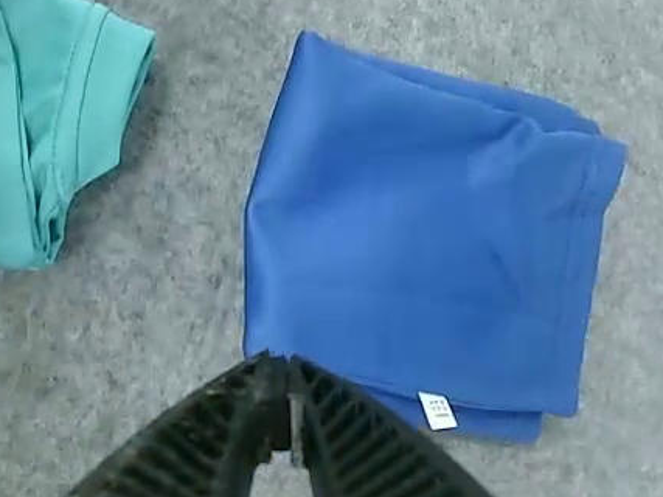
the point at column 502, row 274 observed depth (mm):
342
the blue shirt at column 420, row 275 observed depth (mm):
327
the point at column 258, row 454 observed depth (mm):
119
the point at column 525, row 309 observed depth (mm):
345
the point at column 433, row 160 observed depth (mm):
334
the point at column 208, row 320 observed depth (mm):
307
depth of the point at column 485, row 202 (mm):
341
